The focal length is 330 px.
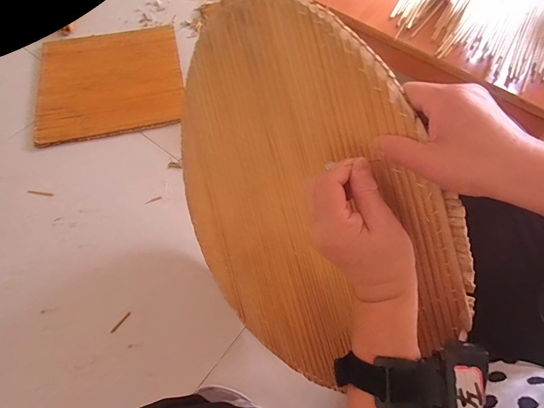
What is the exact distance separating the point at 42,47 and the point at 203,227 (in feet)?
2.93

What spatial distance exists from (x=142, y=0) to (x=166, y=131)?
638 mm

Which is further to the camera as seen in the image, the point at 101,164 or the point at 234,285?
the point at 101,164

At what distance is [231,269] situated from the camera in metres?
0.66

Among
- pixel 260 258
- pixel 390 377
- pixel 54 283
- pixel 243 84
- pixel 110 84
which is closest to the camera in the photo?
pixel 390 377

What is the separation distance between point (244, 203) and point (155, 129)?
530mm

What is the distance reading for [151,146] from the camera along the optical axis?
90.3 cm

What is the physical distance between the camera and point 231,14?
0.41m

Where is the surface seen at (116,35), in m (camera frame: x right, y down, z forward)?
(-0.516, -0.560, 1.104)

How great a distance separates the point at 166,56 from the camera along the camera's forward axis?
3.505 ft

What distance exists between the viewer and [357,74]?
285 mm

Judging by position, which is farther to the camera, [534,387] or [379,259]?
[534,387]

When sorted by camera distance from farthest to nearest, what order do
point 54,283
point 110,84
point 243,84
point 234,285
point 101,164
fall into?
point 110,84 > point 101,164 > point 54,283 > point 234,285 > point 243,84

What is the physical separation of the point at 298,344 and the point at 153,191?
527 millimetres

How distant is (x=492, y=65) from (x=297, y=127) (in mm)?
670

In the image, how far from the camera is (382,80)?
10.62 inches

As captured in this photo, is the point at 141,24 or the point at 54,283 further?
the point at 141,24

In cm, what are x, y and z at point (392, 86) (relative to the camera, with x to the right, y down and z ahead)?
(9.7, -9.4, 26.8)

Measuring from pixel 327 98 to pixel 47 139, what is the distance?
87.9 centimetres

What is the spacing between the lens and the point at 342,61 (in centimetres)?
29.5

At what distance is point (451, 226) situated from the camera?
27.8 centimetres

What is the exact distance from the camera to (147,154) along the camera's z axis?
0.89m

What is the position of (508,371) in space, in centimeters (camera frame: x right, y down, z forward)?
(24.2, 17.1, 33.9)
